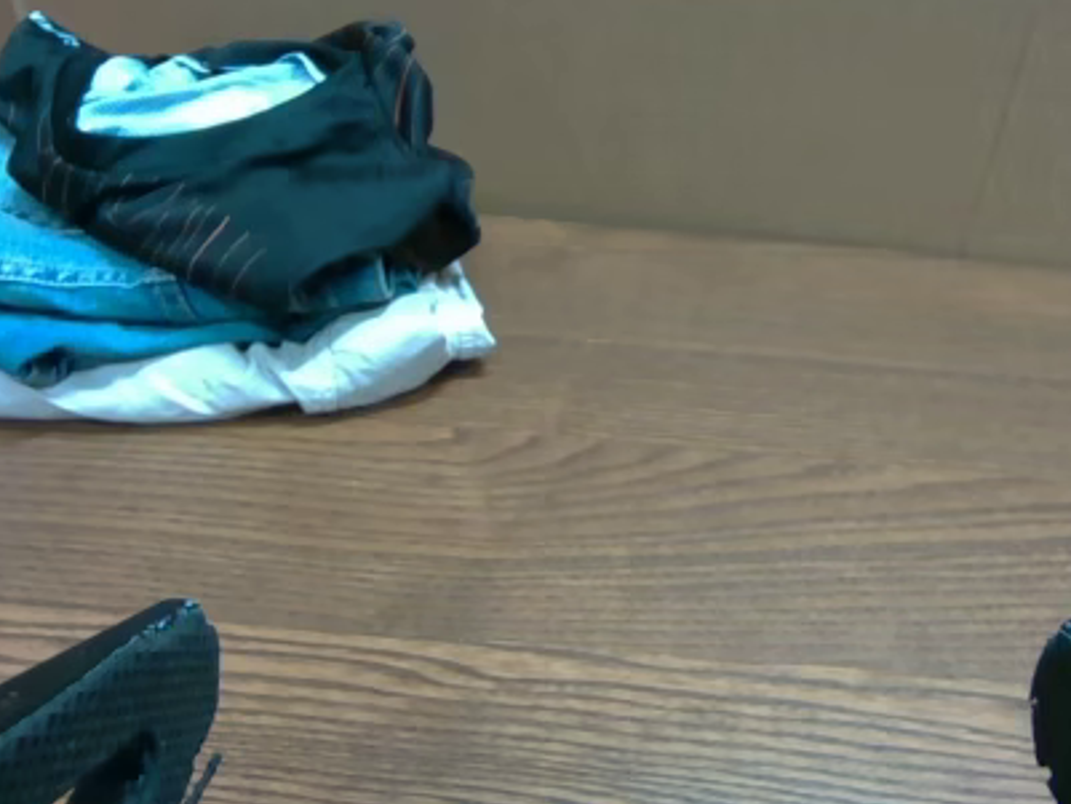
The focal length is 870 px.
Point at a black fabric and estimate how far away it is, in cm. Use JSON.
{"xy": [284, 196], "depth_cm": 38.1}
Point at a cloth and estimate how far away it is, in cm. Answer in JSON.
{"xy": [372, 356], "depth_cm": 39.1}
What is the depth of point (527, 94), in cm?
58.5
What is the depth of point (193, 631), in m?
0.091
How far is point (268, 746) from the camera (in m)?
0.260
